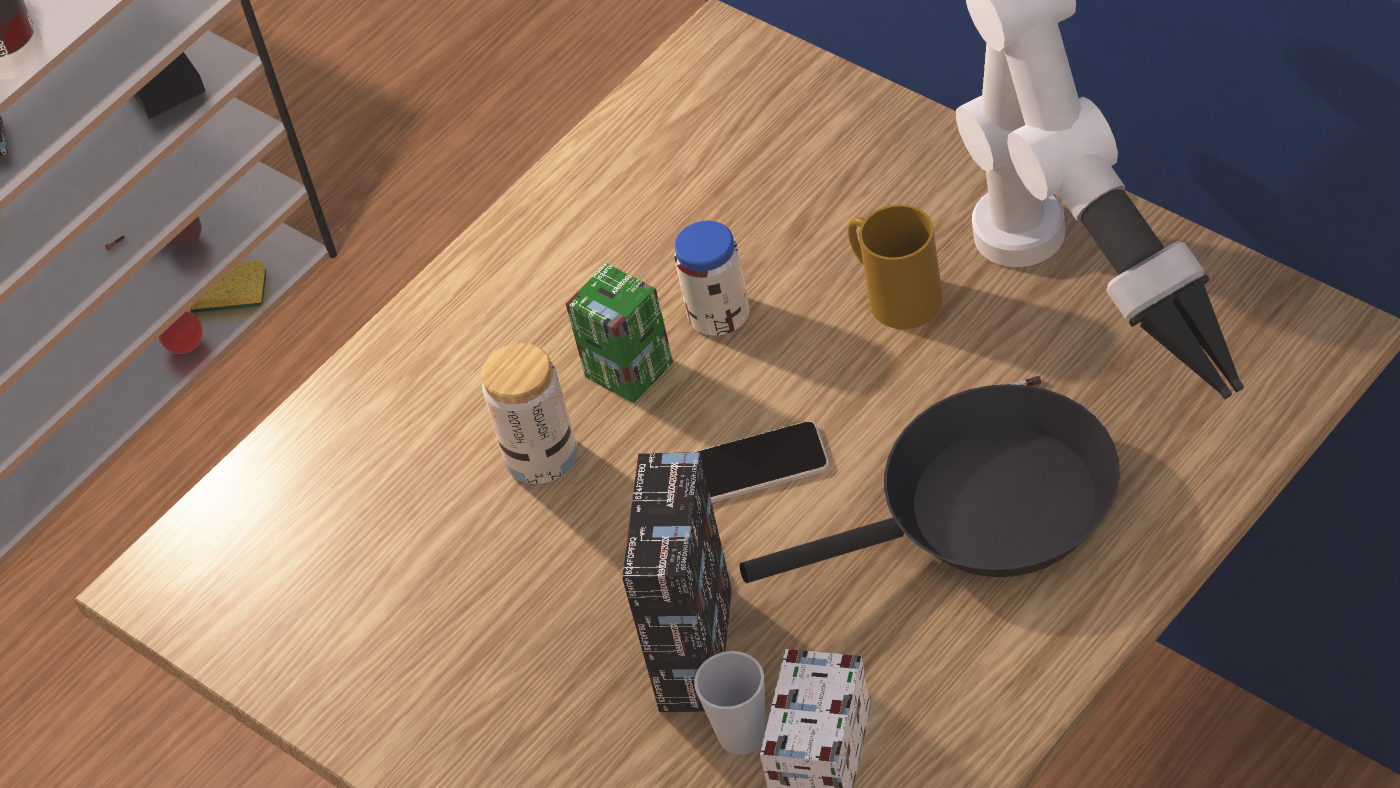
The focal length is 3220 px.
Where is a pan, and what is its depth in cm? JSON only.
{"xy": [985, 485], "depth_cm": 332.5}
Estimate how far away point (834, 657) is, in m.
3.110
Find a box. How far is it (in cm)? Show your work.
Location: (675, 575)
Opposite edges: (646, 453), (697, 670)
Size in pixels = sqrt((697 - 646)^2 + (670 - 453)^2) = 223 px
Real size: about 21.7 cm
Distance from the camera = focal length * real size / size in pixels = 3220 * 21.7 / 223 = 313.3 cm
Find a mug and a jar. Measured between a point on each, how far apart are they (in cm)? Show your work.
Mug: at (899, 265), depth: about 340.4 cm
Jar: at (529, 413), depth: about 332.4 cm
Gap in the image plane: about 41.7 cm
Depth gap = 340.4 - 332.4 = 8.0 cm
Straight-line distance = sqrt(gap in the image plane^2 + depth gap^2) = sqrt(41.7^2 + 8.0^2) = 42.5 cm
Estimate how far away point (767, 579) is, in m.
3.293
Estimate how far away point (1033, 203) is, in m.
3.474
